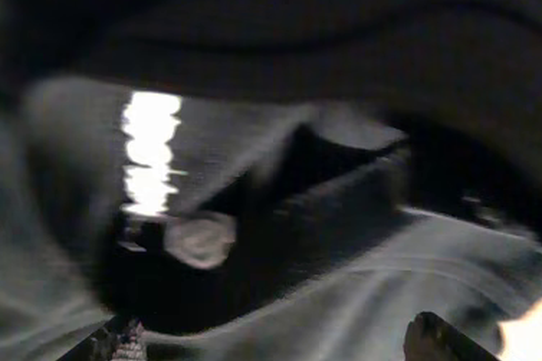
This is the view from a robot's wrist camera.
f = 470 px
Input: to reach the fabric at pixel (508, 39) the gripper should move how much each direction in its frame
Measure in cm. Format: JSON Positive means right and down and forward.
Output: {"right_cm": 5.0, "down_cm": -5.4, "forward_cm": 3.1}
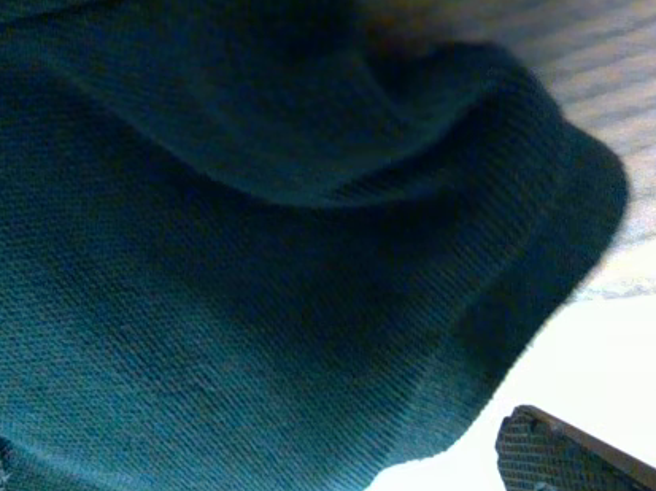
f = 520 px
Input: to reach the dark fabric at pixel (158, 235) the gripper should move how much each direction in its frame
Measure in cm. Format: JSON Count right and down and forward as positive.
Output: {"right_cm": -1.4, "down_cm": -3.9, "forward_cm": 0.2}
